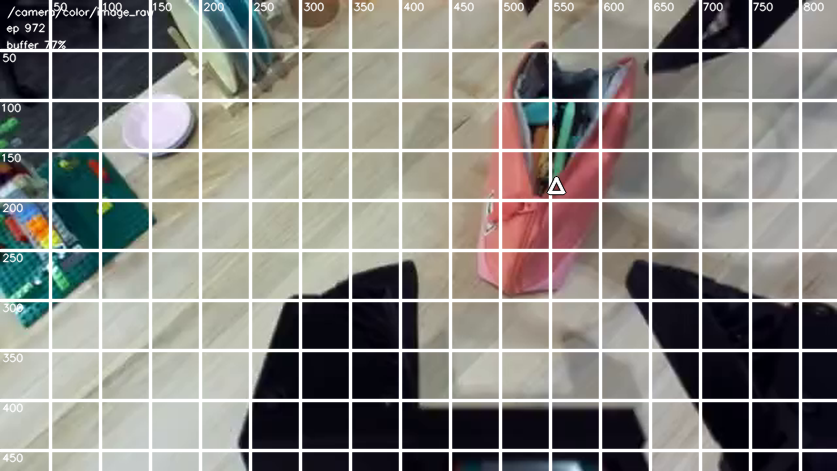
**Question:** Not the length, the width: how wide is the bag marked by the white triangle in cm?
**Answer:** 10.0

